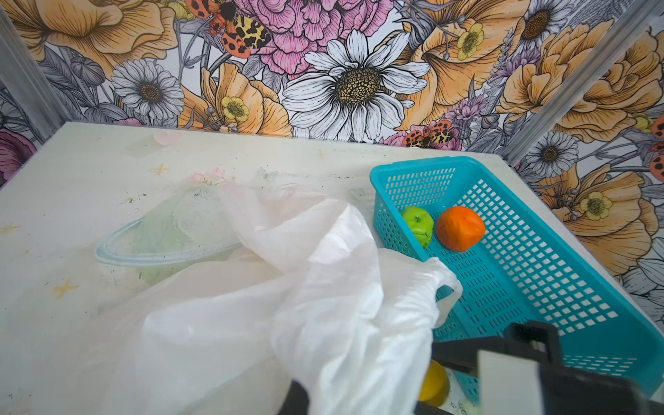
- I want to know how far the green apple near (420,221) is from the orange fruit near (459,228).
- around 8.7 cm
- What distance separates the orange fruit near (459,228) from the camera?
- around 41.6 cm
